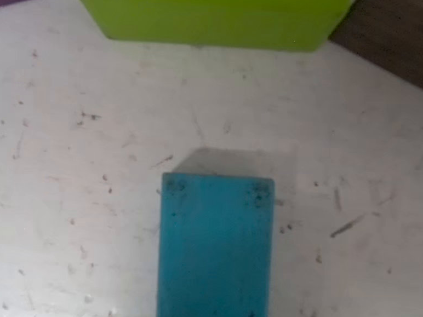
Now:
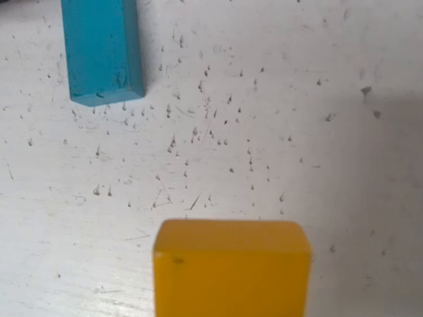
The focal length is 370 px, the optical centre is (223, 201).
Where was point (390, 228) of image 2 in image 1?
out of view
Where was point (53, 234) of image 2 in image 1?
out of view
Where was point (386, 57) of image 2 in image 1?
out of view
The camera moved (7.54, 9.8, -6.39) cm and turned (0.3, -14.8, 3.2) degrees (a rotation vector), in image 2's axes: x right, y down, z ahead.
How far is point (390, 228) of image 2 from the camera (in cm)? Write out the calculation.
Match in image 1: out of view, so can't triangulate
Depth ≈ 14.9 cm
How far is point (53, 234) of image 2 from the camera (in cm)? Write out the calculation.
Match in image 1: out of view, so can't triangulate
Depth ≈ 18.1 cm
